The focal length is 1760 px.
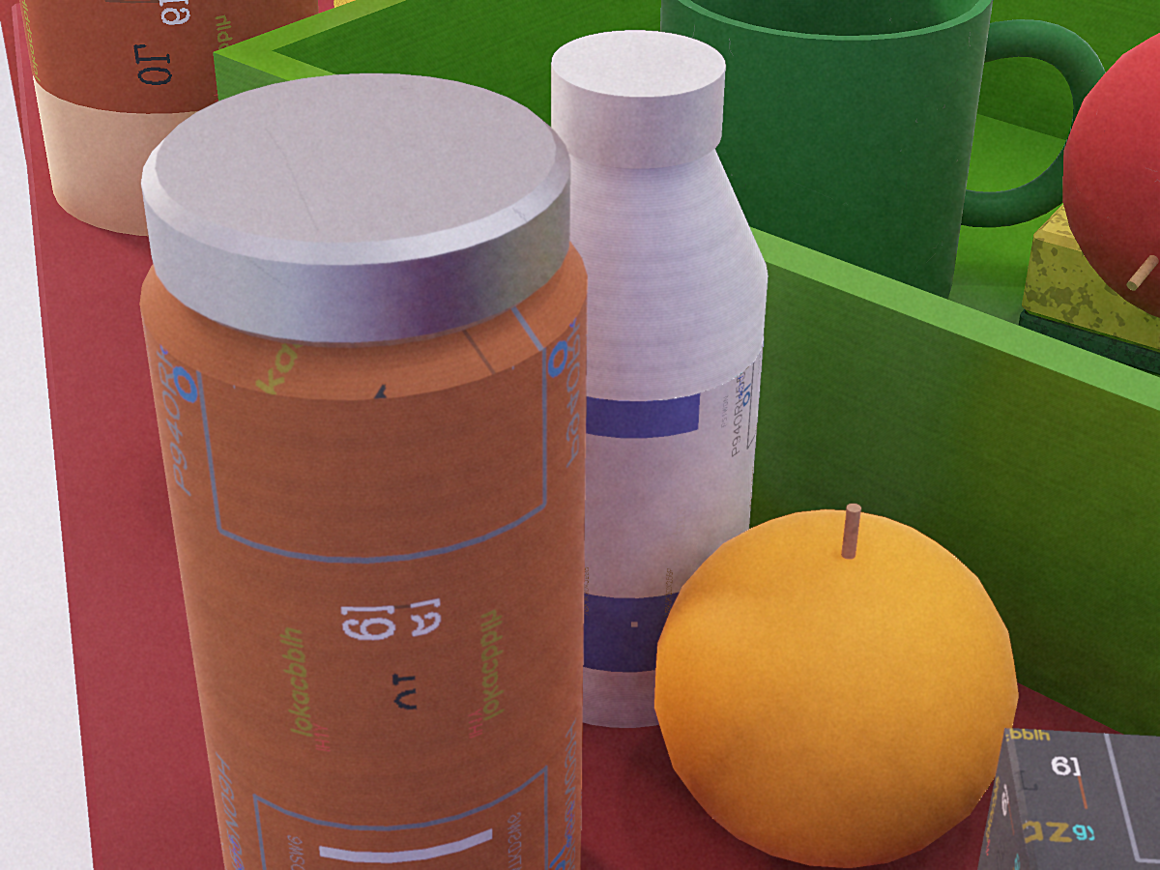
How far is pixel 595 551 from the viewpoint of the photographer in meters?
0.332

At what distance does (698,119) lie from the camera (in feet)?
0.976

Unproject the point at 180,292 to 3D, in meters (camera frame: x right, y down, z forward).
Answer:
(-0.052, -0.019, 0.229)

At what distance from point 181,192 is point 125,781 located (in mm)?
157

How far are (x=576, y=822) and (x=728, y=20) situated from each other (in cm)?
22.0

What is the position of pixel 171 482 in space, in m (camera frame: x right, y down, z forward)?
(-0.058, 0.007, 0.251)

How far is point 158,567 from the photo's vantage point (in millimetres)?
399

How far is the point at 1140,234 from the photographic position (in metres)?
0.399

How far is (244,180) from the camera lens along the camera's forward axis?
0.230 metres

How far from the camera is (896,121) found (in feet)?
1.444

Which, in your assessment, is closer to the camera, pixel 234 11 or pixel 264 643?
pixel 264 643

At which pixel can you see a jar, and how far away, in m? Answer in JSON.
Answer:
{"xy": [376, 469], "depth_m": 0.229}

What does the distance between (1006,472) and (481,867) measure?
0.136 meters

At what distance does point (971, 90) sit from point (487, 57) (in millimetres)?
149

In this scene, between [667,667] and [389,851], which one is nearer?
[389,851]

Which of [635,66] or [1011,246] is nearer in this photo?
[635,66]

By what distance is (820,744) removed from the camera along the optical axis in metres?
0.291

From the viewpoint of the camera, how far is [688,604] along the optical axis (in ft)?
1.030
